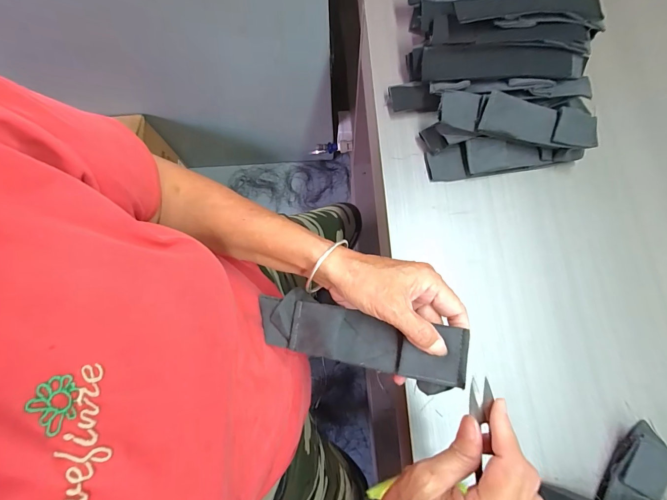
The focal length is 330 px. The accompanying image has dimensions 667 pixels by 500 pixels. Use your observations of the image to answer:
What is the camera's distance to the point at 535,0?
1.308 ft

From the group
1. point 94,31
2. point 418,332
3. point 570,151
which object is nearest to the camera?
point 418,332

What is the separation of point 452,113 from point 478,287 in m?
0.224

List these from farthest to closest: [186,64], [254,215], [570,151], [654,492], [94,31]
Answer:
[186,64]
[94,31]
[570,151]
[654,492]
[254,215]

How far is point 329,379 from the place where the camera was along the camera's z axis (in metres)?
1.061

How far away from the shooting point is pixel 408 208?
44.7 centimetres

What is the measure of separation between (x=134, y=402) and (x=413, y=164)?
411 mm

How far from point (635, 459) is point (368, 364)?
31.2cm

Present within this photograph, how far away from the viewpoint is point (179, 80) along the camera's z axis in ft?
2.808

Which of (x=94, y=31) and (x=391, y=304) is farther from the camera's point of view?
(x=94, y=31)

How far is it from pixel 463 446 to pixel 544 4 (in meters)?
0.498

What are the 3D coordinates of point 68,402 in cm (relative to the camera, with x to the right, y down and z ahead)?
(-12.3, 7.1, 15.2)

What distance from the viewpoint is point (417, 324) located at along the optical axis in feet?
0.811

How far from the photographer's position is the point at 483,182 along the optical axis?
1.475 feet

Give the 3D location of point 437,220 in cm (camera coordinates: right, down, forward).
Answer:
(14.2, -4.0, 44.4)

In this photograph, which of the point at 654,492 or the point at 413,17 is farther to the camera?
the point at 413,17

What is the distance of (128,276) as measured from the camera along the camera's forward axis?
0.182 meters

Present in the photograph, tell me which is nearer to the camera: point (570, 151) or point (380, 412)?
point (570, 151)

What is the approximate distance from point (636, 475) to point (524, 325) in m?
0.171

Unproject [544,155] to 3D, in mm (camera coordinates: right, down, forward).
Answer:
(283, -126, 437)

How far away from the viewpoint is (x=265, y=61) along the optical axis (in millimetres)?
824

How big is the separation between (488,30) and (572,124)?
15.7 centimetres

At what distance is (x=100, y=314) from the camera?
0.554 feet
